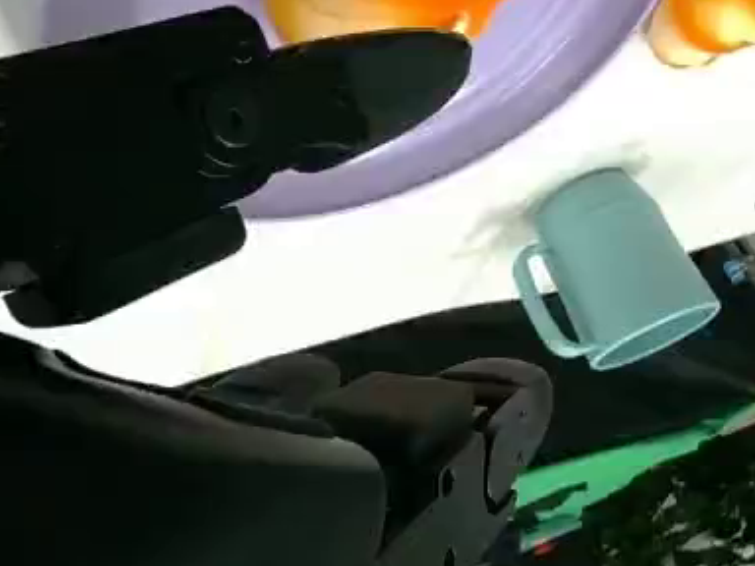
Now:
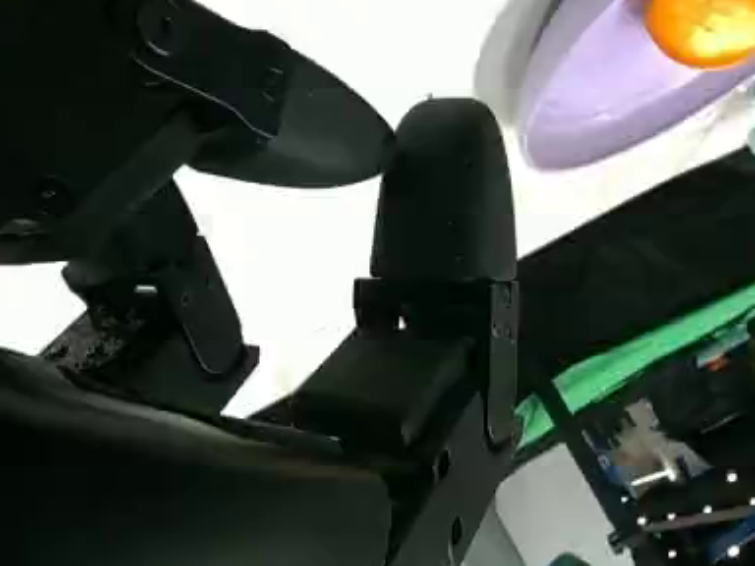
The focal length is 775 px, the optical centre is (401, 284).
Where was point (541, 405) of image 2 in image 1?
hidden
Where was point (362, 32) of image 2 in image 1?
out of view
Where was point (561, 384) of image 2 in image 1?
hidden
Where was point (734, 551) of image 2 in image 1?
out of view
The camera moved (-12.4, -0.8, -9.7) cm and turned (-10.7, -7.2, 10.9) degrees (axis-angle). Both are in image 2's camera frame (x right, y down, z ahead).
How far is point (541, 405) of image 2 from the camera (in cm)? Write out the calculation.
In image 1: hidden, so can't triangulate
Depth ~ 87.6 cm
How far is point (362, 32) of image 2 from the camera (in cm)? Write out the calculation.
In image 1: out of view, so can't triangulate
Depth ~ 23.1 cm
